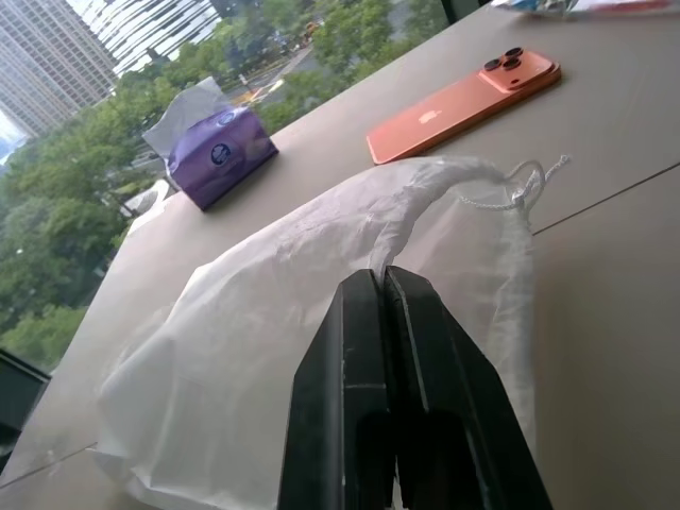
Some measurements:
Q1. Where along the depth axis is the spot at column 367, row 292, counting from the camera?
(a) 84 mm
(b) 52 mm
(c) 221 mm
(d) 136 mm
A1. (a) 84 mm

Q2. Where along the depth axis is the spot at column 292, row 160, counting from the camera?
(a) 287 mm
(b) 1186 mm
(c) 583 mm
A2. (c) 583 mm

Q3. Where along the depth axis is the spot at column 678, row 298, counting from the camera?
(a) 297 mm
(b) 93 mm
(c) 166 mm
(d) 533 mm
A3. (c) 166 mm

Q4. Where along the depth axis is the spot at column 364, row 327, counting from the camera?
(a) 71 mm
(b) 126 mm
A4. (a) 71 mm

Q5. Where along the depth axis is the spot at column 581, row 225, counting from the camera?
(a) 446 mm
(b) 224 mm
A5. (b) 224 mm

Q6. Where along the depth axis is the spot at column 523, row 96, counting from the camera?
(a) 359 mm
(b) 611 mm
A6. (a) 359 mm

